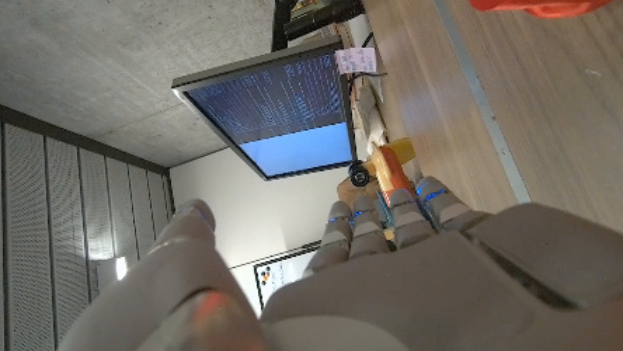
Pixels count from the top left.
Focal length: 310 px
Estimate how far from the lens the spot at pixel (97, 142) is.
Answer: 1900 mm
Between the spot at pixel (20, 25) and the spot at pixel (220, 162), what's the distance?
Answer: 1516 mm
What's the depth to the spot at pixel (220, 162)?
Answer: 2521 mm
